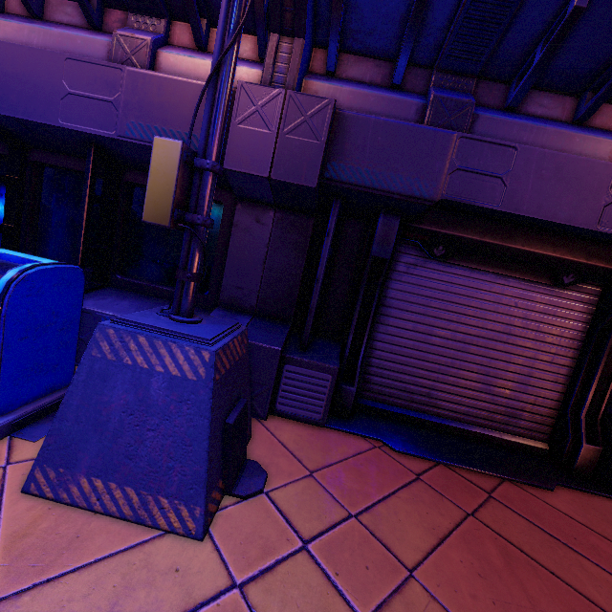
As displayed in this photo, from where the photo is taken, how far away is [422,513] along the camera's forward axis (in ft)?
7.35

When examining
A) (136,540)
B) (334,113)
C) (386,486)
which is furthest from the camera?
(334,113)

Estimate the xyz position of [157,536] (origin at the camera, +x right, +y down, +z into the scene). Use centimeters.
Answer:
(-80, 124, 164)

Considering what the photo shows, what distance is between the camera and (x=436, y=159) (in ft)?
8.98

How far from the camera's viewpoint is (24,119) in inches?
117

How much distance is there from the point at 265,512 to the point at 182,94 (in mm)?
3503

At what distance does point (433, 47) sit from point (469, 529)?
4085mm

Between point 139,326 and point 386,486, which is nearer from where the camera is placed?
point 139,326

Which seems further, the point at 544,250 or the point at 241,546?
the point at 544,250

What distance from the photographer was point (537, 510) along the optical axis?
258 cm

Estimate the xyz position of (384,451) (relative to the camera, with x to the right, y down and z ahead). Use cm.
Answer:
(76, 140, 294)

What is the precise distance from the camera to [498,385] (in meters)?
3.52

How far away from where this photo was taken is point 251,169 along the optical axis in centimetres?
274

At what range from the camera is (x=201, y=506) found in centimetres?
168

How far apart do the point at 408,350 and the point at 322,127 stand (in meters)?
2.48

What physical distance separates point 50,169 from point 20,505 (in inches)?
149

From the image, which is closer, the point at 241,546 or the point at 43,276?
the point at 241,546

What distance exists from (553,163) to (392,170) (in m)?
1.38

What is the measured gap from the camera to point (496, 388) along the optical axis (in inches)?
139

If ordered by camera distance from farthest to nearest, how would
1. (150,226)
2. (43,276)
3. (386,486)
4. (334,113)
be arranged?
(150,226), (334,113), (386,486), (43,276)

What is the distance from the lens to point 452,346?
351cm

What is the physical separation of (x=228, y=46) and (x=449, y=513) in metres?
3.49

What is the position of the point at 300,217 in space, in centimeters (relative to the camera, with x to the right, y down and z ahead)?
(-6, -95, 329)
